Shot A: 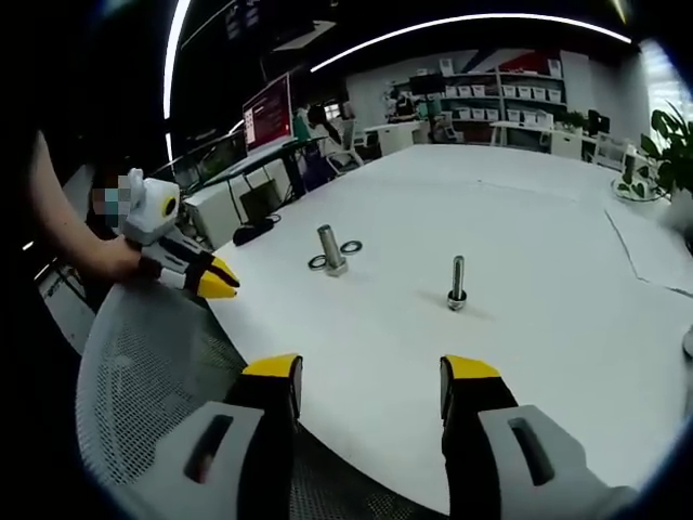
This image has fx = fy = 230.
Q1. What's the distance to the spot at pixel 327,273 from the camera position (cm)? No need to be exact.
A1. It's roughly 33 centimetres from the lens.

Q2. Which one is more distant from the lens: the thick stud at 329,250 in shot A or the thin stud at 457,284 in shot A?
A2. The thick stud is more distant.

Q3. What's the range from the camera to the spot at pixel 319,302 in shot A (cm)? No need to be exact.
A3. Roughly 28 centimetres.

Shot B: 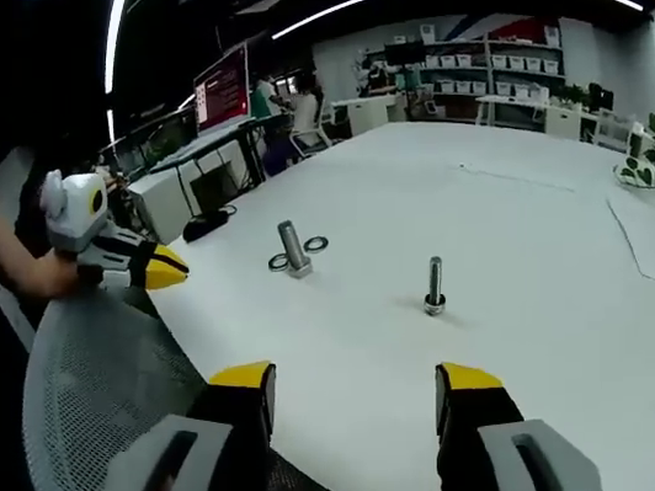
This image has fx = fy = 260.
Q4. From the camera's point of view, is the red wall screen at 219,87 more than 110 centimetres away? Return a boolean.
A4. False

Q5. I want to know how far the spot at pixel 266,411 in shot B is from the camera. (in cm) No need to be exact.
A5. Looks like 8 centimetres.

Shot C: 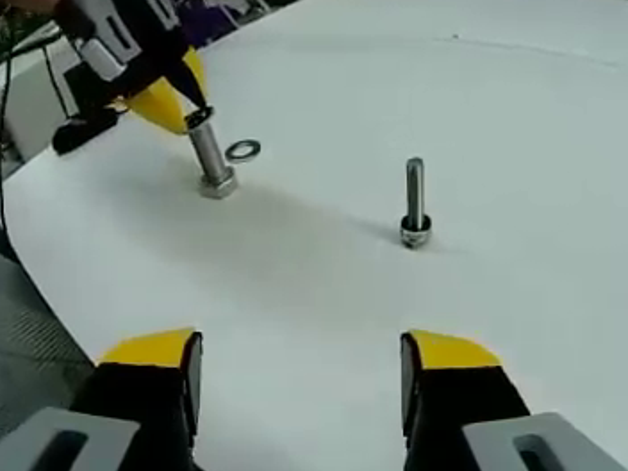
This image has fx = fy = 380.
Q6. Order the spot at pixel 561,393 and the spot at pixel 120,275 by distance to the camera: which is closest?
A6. The spot at pixel 561,393, it seems.

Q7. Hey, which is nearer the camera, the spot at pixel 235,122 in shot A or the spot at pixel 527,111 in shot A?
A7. The nearer one is the spot at pixel 527,111 in shot A.

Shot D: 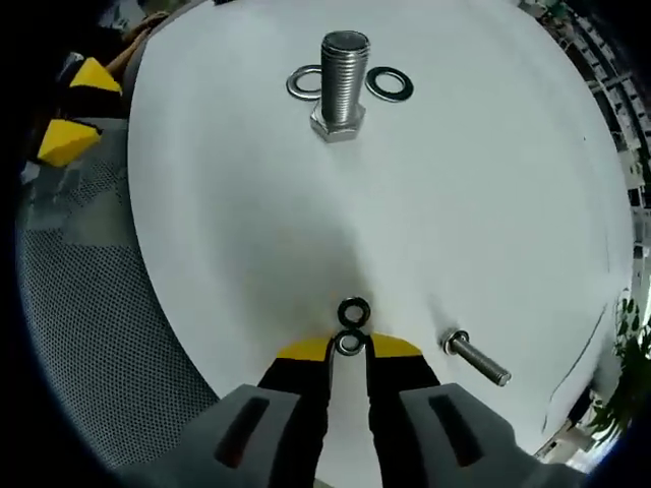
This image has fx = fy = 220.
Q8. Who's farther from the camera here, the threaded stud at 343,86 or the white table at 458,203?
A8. It's the white table.

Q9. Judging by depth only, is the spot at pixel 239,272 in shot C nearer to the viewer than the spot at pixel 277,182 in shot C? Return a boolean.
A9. True

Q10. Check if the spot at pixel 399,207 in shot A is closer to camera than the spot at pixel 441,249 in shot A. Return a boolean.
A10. False

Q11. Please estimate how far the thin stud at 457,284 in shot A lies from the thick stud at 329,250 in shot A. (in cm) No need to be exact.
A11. Roughly 17 centimetres.

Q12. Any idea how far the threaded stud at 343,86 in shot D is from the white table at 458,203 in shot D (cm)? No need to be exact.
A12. Roughly 10 centimetres in a straight line.

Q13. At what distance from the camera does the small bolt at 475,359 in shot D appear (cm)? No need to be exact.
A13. It's roughly 9 centimetres from the lens.

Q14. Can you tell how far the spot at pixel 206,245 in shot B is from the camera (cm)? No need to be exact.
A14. Depth: 47 centimetres.

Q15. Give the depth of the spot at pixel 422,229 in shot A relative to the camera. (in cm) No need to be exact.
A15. Maybe 37 centimetres.

